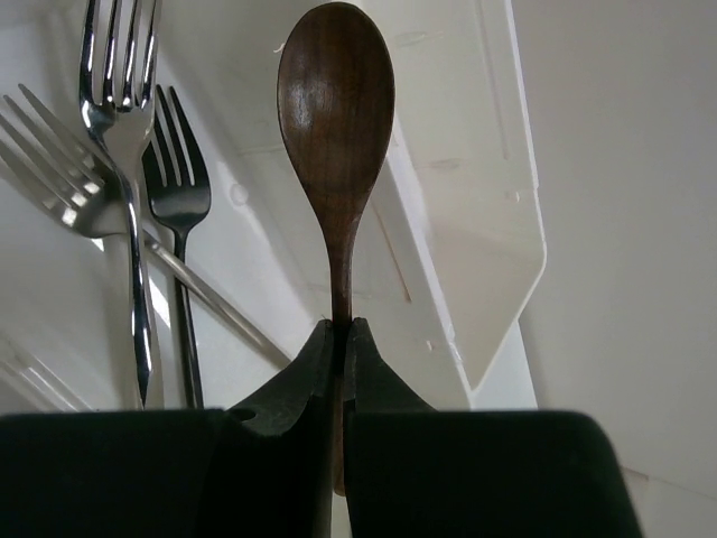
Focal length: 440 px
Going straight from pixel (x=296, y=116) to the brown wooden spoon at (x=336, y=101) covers 1 centimetre.
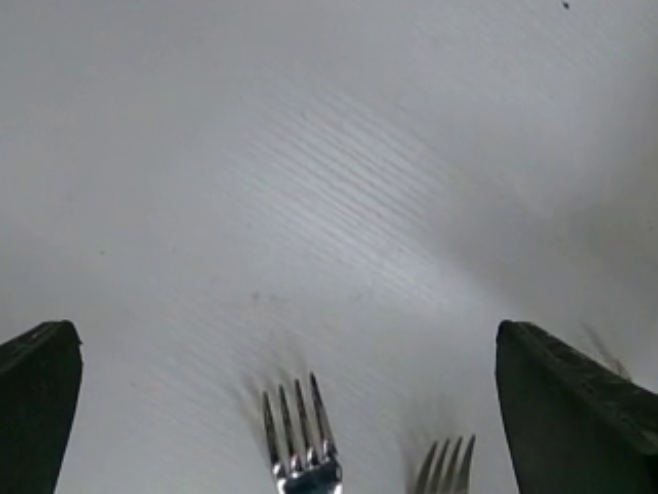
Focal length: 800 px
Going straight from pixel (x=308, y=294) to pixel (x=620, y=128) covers 16 centimetres.
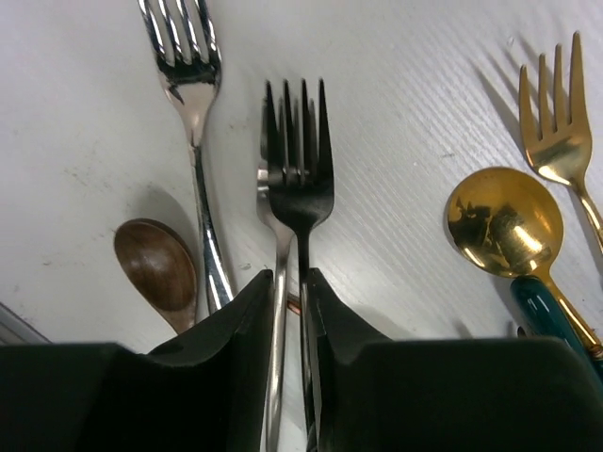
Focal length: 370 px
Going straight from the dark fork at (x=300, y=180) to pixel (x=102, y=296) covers 12 centimetres.
